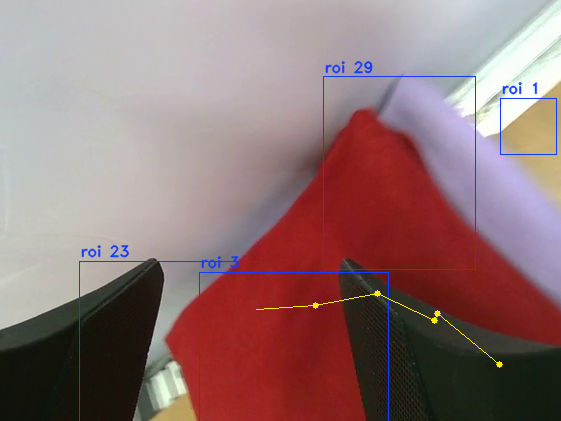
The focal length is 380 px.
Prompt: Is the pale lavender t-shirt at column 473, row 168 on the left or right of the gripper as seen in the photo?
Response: right

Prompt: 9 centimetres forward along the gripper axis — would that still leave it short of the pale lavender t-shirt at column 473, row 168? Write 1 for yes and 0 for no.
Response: 0

